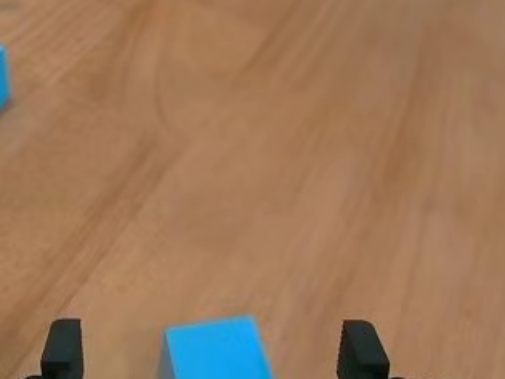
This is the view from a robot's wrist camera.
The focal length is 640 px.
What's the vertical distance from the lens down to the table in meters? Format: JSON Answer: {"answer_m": 0.214}
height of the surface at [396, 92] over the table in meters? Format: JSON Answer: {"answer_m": 0.000}
